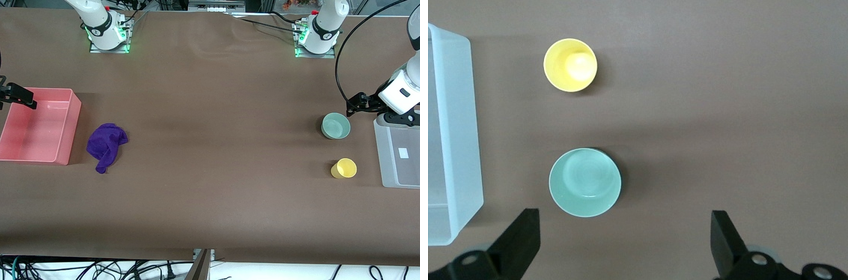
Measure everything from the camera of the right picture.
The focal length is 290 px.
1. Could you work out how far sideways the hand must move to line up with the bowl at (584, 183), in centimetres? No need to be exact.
10 cm to the left
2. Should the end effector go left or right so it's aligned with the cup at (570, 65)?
left
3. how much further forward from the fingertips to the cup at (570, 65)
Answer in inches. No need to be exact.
approximately 13 in
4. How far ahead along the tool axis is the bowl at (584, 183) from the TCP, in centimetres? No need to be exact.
approximately 35 cm
